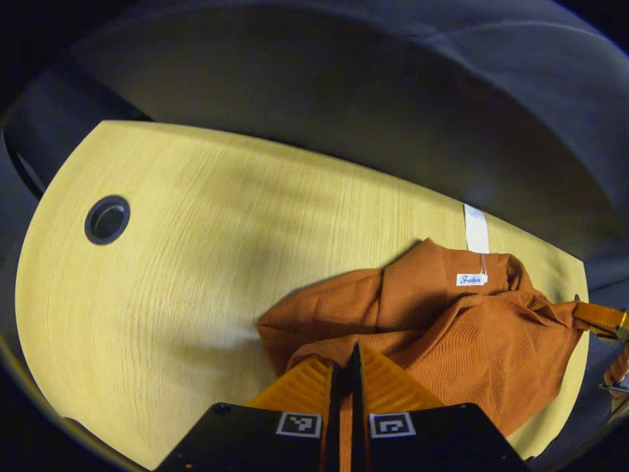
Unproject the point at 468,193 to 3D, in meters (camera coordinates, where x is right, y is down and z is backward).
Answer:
(0.179, -0.060, -0.247)

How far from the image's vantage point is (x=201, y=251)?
0.615ft

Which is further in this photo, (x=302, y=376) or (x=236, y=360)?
(x=236, y=360)

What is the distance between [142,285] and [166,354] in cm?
6.5

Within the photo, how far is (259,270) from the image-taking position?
0.19 m

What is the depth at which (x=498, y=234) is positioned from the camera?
0.886 feet

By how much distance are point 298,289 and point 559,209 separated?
341 millimetres

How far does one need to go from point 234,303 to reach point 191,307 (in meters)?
0.04

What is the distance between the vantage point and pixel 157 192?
0.644ft

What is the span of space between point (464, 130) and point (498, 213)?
0.19m

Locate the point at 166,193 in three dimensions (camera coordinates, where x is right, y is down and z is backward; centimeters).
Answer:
(-14.0, -4.5, -19.8)

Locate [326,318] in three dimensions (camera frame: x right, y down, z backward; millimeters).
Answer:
(8, 70, -174)

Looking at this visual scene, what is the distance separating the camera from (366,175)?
0.822 feet

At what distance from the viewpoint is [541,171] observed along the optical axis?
0.15 metres

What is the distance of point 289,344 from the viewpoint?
160 millimetres

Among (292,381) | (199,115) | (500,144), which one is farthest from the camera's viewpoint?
(199,115)

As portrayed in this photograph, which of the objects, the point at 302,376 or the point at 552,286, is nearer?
the point at 302,376

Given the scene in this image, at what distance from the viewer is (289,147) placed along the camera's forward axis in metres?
0.24

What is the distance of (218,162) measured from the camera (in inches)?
8.70

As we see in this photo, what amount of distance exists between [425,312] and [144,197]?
28.2 centimetres

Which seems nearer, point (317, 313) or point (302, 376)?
point (302, 376)

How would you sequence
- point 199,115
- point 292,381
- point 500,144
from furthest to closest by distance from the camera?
point 199,115
point 500,144
point 292,381

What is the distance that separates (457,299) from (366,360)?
136 mm
